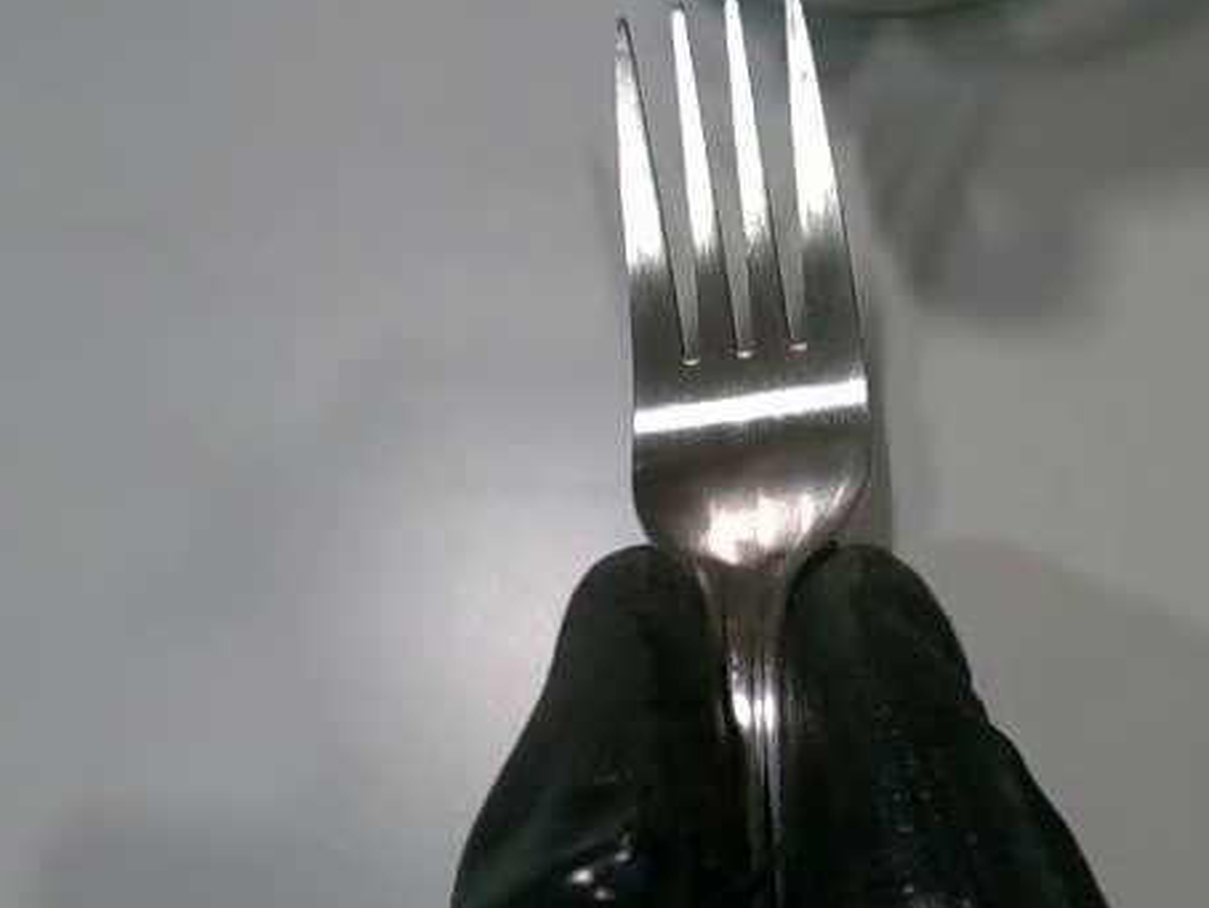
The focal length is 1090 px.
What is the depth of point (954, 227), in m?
0.135
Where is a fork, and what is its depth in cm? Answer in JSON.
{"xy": [754, 403], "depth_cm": 10.7}
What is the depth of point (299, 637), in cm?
12.6
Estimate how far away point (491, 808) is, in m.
0.070
